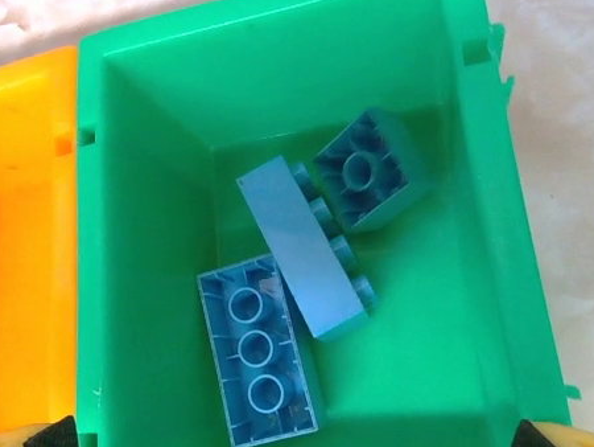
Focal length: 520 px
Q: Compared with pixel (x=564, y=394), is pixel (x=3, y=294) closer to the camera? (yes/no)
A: No
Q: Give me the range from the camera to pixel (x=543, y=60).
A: 204 millimeters
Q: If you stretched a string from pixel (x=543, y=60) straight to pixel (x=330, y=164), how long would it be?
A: 92 millimeters
